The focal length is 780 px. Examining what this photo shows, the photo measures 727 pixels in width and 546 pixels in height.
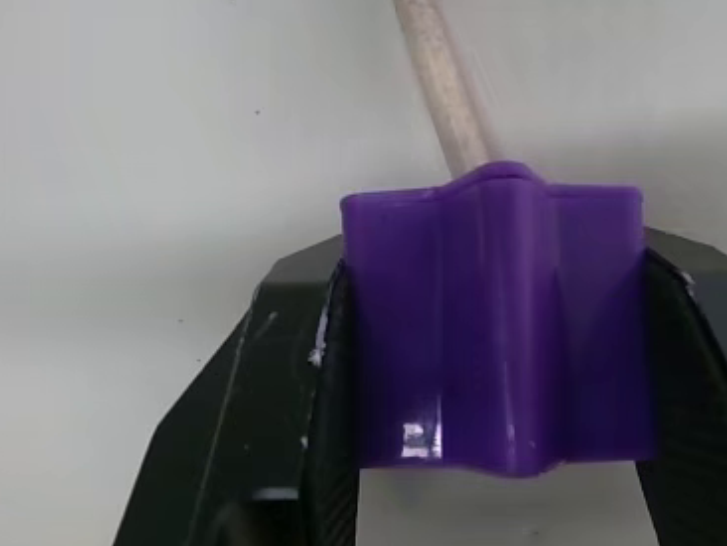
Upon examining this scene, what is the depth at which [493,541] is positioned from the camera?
0.094m

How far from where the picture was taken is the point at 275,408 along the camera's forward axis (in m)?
0.067

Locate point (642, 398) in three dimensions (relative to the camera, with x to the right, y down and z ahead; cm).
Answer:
(2.9, 1.3, 8.0)

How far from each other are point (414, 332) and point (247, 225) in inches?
1.28

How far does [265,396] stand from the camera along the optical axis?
0.068 m

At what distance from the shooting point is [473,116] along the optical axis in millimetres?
101

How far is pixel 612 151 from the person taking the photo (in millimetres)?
99

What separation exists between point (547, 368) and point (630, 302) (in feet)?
0.039

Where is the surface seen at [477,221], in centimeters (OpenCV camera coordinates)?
(1.2, -0.5, 7.9)

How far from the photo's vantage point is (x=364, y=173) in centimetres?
10.3

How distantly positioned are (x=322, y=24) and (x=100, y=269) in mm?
45

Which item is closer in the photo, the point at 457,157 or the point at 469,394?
the point at 469,394

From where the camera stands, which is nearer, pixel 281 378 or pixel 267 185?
pixel 281 378

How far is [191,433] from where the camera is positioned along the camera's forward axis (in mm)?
67

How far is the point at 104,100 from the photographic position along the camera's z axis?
109 millimetres

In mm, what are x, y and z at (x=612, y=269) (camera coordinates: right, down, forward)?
(26, 0, 81)

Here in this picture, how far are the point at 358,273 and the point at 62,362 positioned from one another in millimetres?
46

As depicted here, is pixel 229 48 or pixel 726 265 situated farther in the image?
pixel 229 48

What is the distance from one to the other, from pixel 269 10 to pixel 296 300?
0.049 m

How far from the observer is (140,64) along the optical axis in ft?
0.357

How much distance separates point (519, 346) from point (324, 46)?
52 mm
